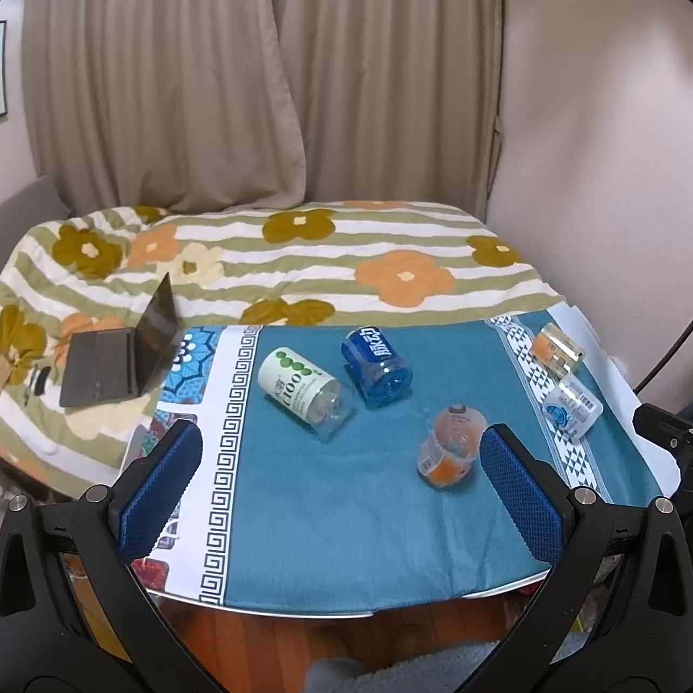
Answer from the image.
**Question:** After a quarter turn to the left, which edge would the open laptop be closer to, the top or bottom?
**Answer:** bottom

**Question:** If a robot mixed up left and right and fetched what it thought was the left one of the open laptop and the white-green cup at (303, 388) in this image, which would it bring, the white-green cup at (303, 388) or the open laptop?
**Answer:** the white-green cup

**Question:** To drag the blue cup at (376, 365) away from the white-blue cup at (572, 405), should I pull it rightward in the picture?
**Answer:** no

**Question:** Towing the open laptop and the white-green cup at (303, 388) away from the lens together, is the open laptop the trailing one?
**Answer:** no

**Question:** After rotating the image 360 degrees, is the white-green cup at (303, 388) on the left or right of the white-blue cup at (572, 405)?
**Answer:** left

